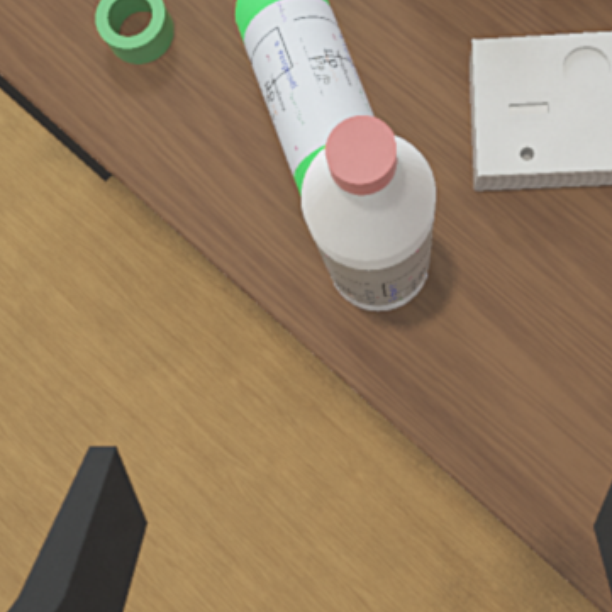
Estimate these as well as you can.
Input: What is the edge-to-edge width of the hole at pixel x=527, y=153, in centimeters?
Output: 1cm
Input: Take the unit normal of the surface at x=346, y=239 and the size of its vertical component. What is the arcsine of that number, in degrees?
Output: 31°
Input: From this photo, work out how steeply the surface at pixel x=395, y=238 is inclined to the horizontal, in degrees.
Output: 59°
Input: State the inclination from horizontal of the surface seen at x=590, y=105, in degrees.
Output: 0°
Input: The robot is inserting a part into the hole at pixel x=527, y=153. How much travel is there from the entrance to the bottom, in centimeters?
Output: 1cm
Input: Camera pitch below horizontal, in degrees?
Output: 75°
